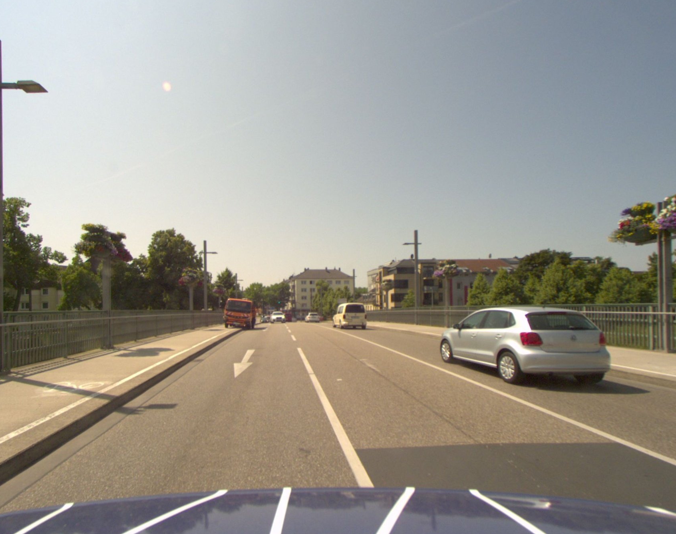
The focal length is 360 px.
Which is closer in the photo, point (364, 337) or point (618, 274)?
point (364, 337)

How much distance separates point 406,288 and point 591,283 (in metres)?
28.1

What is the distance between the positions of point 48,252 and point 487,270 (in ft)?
248

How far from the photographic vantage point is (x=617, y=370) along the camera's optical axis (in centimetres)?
604

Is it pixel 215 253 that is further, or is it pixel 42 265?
pixel 42 265

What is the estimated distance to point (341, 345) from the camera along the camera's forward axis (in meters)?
14.4

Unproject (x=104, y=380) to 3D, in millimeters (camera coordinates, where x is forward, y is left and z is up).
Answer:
(6942, 5011, -2396)

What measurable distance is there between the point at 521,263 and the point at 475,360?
2621 inches

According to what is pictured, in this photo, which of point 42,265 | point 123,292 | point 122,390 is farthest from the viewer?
point 123,292

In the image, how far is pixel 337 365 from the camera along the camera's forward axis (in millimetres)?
9592

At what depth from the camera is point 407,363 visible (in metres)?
9.99

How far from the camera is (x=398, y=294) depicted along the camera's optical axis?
74.5 meters

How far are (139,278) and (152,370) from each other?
53.9 m

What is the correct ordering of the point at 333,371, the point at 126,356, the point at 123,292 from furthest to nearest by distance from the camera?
1. the point at 123,292
2. the point at 126,356
3. the point at 333,371

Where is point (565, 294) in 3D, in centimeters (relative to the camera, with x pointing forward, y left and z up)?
(5240, -2915, -393)

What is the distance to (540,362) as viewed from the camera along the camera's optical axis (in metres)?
6.32

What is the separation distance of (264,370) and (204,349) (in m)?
4.48

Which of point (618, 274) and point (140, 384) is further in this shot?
point (618, 274)

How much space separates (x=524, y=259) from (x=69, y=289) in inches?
3027

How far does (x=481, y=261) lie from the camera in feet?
269

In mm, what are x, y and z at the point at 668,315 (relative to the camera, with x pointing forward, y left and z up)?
(10769, -8469, -1359)

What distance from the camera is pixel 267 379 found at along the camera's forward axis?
784 cm

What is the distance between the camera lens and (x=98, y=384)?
662 centimetres
